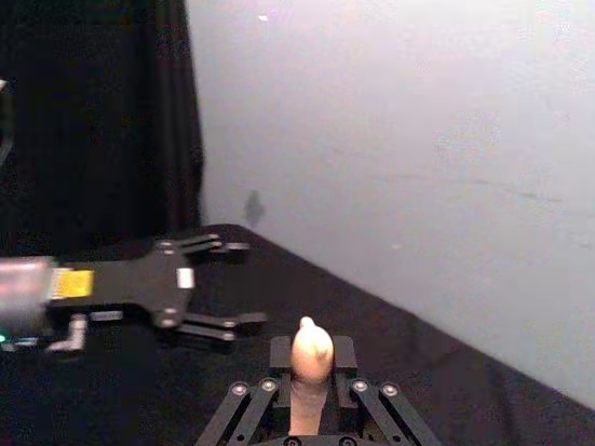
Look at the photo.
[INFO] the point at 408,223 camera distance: 0.509 m
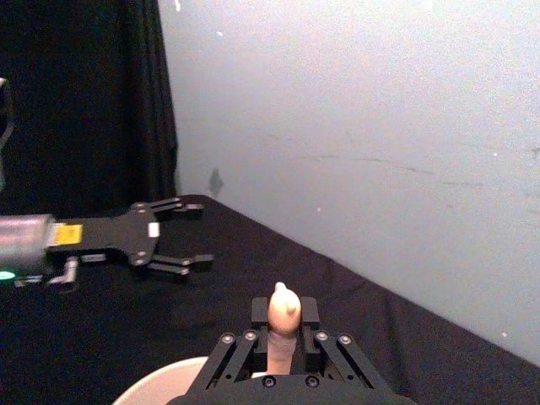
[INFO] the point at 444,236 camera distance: 0.399 m
